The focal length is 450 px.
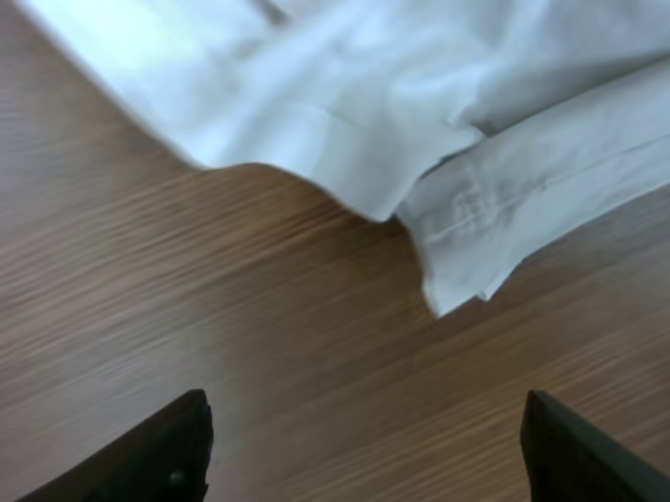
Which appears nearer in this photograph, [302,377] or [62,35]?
[62,35]

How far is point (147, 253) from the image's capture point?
0.163m

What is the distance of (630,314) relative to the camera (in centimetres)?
23.1

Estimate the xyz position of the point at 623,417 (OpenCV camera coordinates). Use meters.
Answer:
(0.185, 0.107, 0.274)

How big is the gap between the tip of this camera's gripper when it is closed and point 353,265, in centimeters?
9.2

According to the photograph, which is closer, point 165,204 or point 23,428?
point 165,204

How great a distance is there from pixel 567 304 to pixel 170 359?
18.5 centimetres

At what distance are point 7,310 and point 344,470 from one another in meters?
0.169

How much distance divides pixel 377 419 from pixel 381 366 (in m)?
0.034

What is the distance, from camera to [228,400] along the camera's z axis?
20.1 cm

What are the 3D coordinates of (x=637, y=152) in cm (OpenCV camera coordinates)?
(11.7, -3.8, 16.5)

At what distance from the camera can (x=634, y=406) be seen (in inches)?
10.68

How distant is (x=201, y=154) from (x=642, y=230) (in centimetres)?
20.1

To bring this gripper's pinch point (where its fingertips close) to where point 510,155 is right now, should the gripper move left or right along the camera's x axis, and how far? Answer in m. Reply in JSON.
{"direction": "right", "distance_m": 0.056}

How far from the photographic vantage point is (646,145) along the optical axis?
6.48 inches

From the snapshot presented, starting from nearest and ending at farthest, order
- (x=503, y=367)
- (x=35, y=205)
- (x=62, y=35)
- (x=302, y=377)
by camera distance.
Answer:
(x=62, y=35)
(x=35, y=205)
(x=302, y=377)
(x=503, y=367)

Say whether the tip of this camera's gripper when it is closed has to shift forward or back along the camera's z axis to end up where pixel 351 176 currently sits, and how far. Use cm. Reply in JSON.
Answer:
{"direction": "forward", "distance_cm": 7.0}

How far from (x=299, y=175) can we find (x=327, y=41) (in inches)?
1.75

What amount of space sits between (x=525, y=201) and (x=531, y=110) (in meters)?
0.037

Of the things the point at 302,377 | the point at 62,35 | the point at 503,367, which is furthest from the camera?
the point at 503,367

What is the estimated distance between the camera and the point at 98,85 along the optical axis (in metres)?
0.138

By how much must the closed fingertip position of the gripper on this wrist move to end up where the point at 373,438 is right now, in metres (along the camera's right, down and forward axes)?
(0.013, 0.063, 0.136)

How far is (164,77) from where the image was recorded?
13.8 centimetres

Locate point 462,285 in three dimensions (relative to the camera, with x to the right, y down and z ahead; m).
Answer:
(0.049, 0.013, 0.171)

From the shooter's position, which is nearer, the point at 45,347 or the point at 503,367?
the point at 45,347

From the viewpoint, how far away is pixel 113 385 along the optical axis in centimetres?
18.5

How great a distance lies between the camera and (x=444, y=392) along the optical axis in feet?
0.747
